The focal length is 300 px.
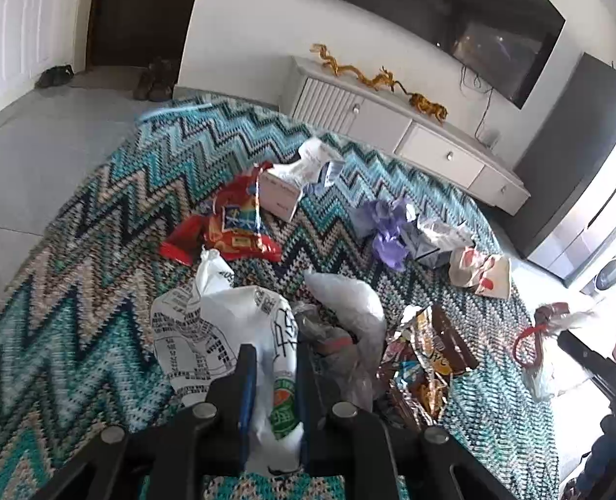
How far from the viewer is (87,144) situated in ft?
3.30

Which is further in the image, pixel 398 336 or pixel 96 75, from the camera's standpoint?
pixel 96 75

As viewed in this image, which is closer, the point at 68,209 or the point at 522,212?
the point at 68,209

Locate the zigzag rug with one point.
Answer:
(82, 336)

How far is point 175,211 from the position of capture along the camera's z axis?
243mm

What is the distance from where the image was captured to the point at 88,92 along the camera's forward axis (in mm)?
1308

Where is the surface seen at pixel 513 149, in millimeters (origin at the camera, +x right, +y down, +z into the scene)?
(1584, -788, 1817)

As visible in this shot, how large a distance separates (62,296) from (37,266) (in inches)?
1.50

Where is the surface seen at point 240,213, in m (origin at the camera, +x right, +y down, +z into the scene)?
(-0.047, -0.026, 0.207)

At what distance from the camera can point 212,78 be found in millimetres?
1407

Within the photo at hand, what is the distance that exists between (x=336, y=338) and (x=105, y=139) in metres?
1.38

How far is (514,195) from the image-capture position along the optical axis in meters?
1.77

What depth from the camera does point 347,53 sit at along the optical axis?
52.91 inches

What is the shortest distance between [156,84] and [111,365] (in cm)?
179.2

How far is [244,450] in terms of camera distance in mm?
62

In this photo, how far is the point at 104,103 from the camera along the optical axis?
4.123 feet

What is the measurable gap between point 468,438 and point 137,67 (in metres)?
2.56

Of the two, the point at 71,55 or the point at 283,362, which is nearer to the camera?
the point at 283,362
